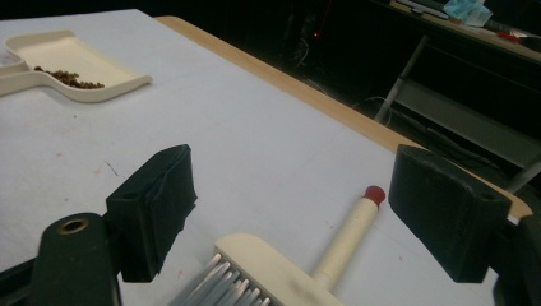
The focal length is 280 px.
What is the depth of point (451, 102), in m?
1.432
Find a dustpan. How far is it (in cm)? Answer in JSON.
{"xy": [55, 51], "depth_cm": 40.2}
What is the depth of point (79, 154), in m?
0.273
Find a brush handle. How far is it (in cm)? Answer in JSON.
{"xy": [327, 272], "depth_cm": 21.9}
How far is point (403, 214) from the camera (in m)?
0.092
